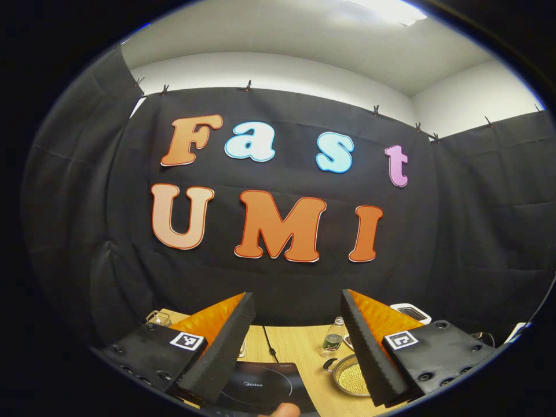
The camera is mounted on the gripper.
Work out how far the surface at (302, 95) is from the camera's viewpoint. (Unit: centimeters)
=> 86 centimeters or so.
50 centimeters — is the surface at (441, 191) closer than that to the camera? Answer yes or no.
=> no
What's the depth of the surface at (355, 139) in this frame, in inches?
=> The surface at (355, 139) sits about 33 inches away.
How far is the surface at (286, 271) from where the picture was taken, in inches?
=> The depth is 29 inches.
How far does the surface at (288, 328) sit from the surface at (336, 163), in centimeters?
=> Best guess: 89 centimeters.
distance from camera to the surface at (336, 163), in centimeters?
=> Roughly 80 centimeters from the viewpoint.
